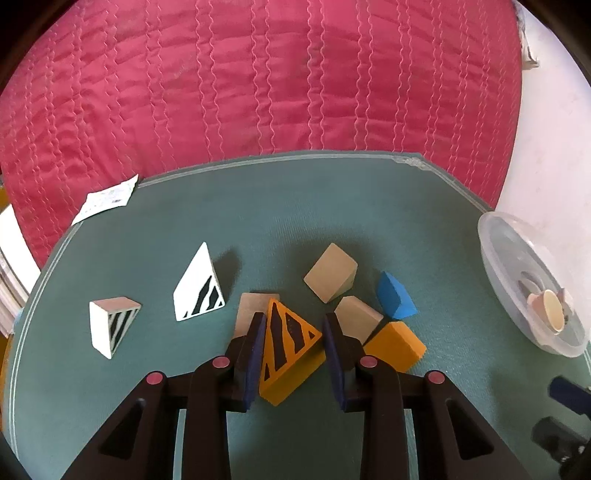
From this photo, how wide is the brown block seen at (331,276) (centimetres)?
3.3 centimetres
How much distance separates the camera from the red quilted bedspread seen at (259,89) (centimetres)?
32.7 centimetres
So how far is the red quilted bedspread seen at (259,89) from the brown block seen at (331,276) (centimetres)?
37.1 centimetres
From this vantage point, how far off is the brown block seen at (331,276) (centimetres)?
17.2 centimetres
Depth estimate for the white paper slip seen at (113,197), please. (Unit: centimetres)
31.1 centimetres
